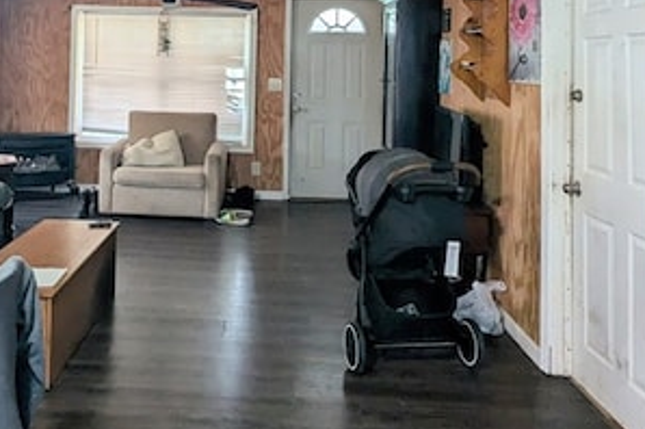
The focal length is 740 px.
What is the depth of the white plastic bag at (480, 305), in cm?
385.4
